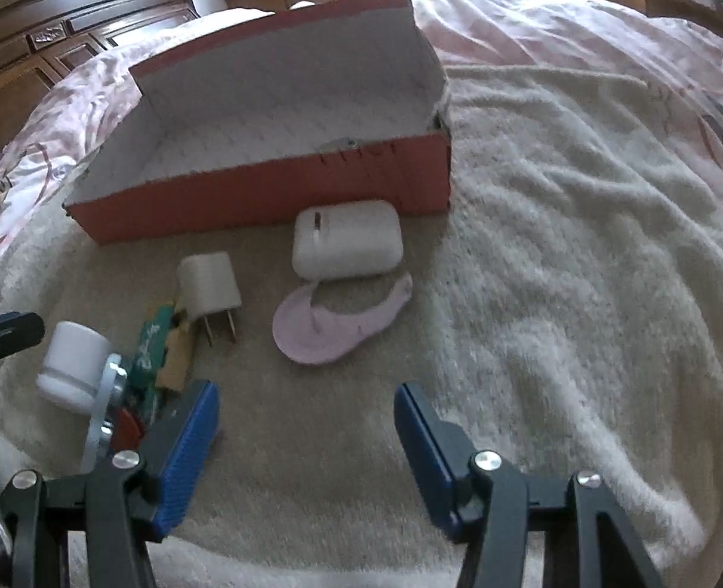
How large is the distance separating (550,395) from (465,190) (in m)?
0.13

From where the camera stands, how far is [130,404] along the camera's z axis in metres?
0.15

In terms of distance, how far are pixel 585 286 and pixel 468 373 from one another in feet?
0.26

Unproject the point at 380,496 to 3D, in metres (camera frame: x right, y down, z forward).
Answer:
(0.010, 0.077, 0.126)

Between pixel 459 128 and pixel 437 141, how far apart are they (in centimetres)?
10.3

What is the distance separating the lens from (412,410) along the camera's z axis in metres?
0.10

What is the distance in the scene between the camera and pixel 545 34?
314 mm

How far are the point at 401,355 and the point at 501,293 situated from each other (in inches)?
2.25

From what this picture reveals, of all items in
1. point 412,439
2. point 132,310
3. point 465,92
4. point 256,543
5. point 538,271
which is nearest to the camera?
point 412,439

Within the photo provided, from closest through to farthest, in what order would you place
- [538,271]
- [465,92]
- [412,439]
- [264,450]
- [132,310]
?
[412,439] → [264,450] → [538,271] → [132,310] → [465,92]

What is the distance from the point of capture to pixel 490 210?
0.20 m

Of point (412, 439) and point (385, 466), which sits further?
point (385, 466)

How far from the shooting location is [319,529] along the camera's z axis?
0.12 meters

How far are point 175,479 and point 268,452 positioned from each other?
0.08m

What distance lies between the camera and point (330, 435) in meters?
0.14

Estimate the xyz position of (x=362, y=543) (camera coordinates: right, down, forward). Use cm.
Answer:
(0.4, 9.5, 11.6)

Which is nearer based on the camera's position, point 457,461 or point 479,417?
point 457,461

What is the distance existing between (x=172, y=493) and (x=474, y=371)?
0.12 m

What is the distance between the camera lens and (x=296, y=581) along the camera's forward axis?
3.89 inches

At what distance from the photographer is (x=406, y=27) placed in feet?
0.77

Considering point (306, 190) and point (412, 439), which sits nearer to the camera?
point (412, 439)

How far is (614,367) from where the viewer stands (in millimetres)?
135

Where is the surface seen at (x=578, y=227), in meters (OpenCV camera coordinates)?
(0.125, -0.036, 0.179)
